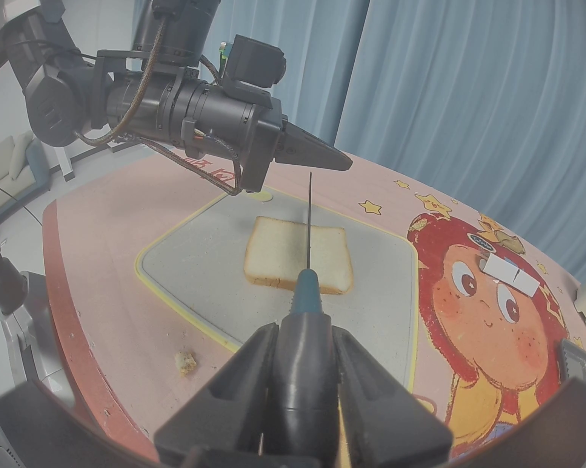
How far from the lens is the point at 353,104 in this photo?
757 mm

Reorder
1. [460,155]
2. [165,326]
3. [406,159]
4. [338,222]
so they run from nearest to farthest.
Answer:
1. [165,326]
2. [338,222]
3. [460,155]
4. [406,159]

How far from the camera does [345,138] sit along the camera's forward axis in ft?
2.849

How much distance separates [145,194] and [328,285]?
0.904ft

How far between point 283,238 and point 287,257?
24 millimetres

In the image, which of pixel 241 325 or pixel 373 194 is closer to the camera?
pixel 241 325

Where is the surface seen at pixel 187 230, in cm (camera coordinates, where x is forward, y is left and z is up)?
(20.0, 11.5, 0.4)

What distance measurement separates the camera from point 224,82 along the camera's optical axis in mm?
113

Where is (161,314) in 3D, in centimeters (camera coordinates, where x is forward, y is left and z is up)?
(13.1, 10.3, -6.3)

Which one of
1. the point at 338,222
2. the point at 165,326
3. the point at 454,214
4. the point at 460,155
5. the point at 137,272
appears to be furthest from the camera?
the point at 460,155

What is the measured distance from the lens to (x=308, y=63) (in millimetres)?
763

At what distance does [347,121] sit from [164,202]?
867 millimetres

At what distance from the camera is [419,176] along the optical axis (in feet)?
2.590

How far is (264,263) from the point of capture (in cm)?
16.4

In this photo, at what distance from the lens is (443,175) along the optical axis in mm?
729

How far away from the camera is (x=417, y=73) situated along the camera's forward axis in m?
0.574

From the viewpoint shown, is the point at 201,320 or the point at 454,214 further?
the point at 454,214

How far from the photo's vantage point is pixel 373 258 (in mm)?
199

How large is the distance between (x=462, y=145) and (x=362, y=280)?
0.903 metres

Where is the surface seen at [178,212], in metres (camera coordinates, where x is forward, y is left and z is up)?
(0.222, 0.141, 0.026)

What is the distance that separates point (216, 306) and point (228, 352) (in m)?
0.037

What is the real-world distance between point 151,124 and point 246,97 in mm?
77

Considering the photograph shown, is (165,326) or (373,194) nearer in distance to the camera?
(165,326)
